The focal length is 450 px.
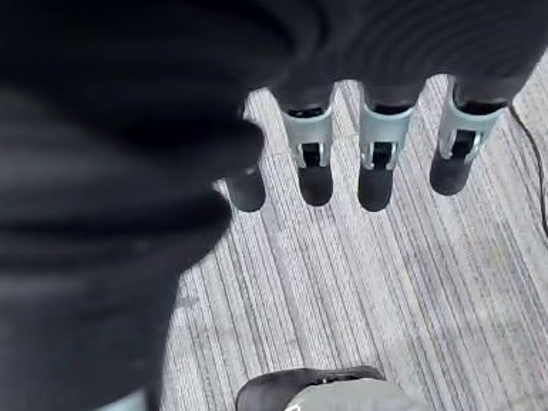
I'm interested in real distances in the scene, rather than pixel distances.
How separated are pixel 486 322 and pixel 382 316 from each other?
14.5cm

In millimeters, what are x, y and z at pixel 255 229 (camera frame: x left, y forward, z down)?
(26, 633, 35)

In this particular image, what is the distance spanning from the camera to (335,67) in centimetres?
8.9

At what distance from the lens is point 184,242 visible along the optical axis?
7.0cm

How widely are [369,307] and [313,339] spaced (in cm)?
8.7

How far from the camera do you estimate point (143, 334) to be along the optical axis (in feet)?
0.237

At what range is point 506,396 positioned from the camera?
559 mm

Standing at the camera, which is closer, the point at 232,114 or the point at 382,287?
the point at 232,114

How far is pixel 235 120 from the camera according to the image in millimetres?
69

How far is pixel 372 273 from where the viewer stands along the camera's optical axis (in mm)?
609

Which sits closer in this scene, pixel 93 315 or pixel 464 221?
pixel 93 315

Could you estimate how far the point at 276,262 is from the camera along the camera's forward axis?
2.036 feet

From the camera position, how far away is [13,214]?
0.055 metres

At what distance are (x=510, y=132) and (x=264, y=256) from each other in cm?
41.5

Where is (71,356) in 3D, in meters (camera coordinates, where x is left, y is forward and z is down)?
(0.027, 0.063, 0.021)

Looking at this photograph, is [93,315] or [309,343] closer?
[93,315]

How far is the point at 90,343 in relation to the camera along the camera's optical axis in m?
0.064

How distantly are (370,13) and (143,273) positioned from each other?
54 mm

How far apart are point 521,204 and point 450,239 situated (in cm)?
12.2

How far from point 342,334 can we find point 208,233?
0.551 meters

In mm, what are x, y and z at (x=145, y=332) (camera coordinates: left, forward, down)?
(20, 73, 20)
